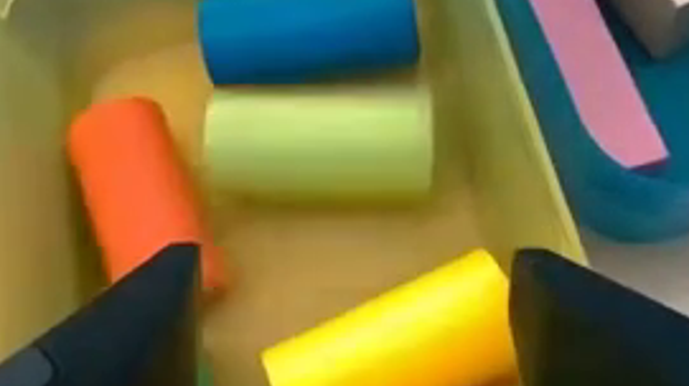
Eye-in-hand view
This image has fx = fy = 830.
Input: Would the pale green cylinder make it through a 0.07m-wide passage?
Output: Yes
Input: How long is the pale green cylinder, measured along its longest visible side, in meters?
Output: 0.061m
Input: For this image, determine the depth of the pale green cylinder. Measure in meters.
Output: 0.218m
